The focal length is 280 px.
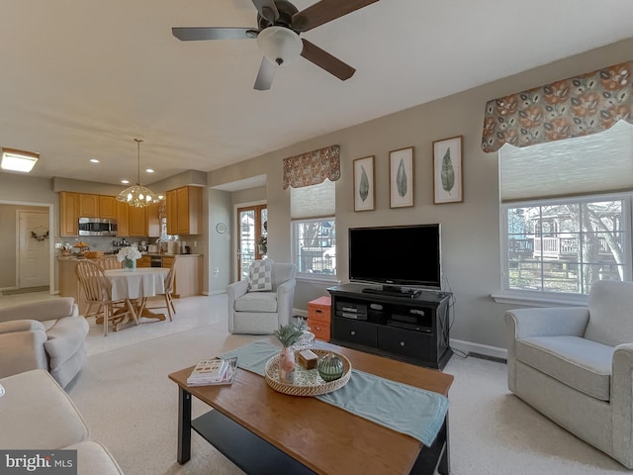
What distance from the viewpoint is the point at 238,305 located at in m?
3.43

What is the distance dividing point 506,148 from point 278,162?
314 cm

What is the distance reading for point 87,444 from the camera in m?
1.00

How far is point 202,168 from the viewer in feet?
19.4

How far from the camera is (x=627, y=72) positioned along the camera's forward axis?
2141 mm

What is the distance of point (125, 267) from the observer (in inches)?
169

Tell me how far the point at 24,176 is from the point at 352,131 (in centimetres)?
703

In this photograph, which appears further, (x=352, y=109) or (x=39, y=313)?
(x=352, y=109)

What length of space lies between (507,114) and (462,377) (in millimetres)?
2381

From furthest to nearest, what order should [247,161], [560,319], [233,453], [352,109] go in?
[247,161] > [352,109] > [560,319] > [233,453]

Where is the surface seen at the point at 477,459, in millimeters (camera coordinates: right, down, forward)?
(845, 1167, 1494)

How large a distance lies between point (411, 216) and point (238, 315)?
2.34 m

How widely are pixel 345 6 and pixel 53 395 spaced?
2.30 meters

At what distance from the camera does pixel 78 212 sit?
21.5 feet

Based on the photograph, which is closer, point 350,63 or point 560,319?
point 560,319

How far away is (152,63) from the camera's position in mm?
2373

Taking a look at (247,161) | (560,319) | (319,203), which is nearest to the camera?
(560,319)

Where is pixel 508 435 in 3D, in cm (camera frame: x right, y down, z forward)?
(113, 116, 166)

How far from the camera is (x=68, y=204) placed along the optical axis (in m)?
6.41

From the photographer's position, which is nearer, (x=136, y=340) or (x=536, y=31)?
(x=536, y=31)

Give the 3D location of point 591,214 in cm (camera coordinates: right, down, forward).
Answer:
(231, -20, 239)

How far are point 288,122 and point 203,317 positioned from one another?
3.09 meters

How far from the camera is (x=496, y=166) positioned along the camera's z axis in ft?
8.97
